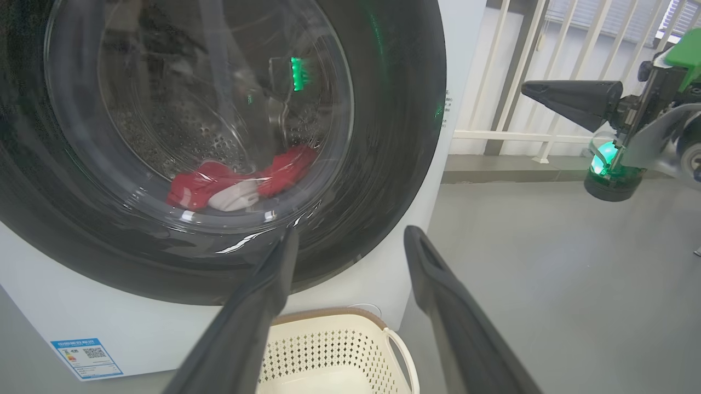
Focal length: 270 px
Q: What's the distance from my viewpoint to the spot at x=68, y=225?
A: 10.9 in
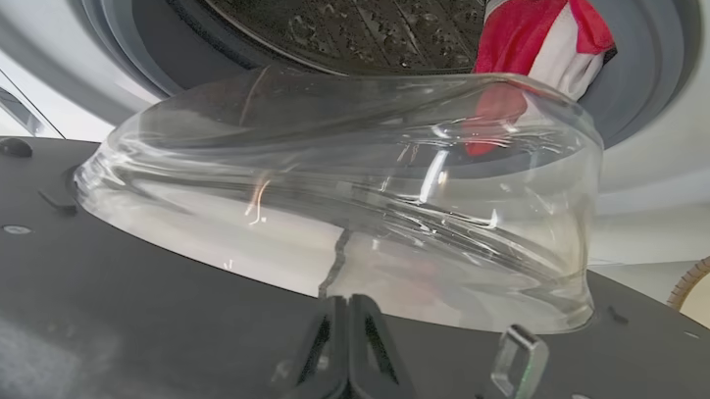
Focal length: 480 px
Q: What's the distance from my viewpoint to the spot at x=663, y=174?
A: 13.4 in
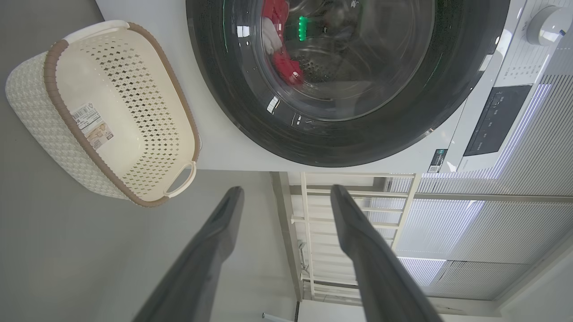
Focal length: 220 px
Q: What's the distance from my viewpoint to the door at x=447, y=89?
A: 14.0 in
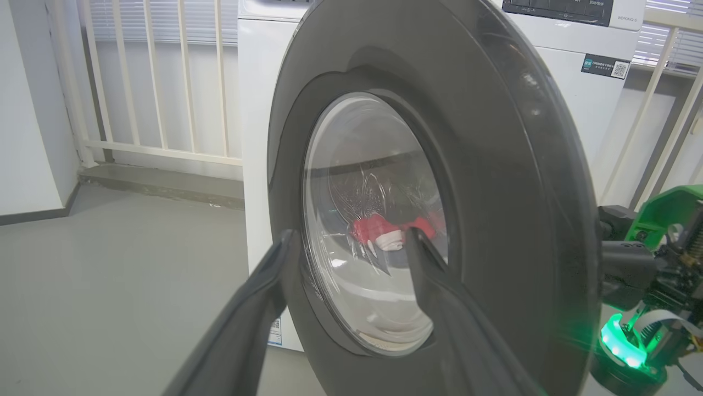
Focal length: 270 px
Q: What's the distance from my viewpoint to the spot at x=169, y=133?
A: 50.8 in
